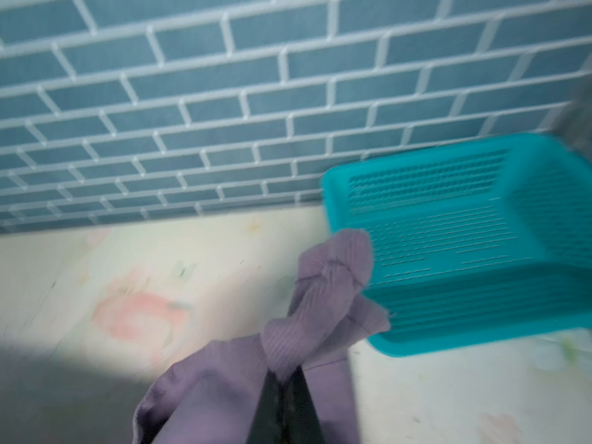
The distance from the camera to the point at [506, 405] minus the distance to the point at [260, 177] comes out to -15.7 cm.
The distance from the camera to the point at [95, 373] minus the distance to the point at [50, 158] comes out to -8.0 cm.
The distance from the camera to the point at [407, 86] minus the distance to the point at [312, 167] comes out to -9.9 cm.
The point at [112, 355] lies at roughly 35.0 cm from the camera.
